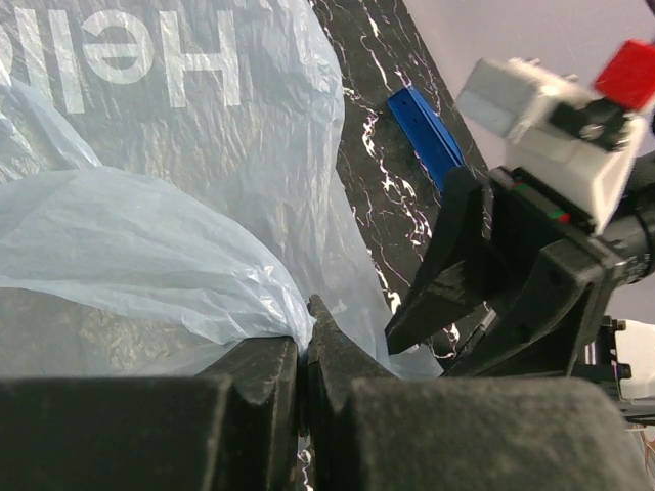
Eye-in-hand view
How far back from the lens is the spot at (568, 148)?
[1] 8.8cm
[2] 17.5cm
[2] 17.5cm
the camera and the spot at (602, 185) more than 8cm apart?
[1] No
[2] Yes
[2] Yes
what depth is the spot at (50, 400) at
[1] 3.2cm
[2] 0.7cm
[3] 1.5cm
[1] 3.2cm
For this image, is the spot at (555, 360) less than 15cm away from the camera?
[1] No
[2] Yes
[1] No
Compare the depth of the spot at (372, 75) and the spot at (560, 177); which is closer to the camera?
[1] the spot at (372, 75)
[2] the spot at (560, 177)
[2] the spot at (560, 177)
Estimate the camera's range to the spot at (391, 85).
[1] 58.7cm
[2] 85.3cm
[1] 58.7cm
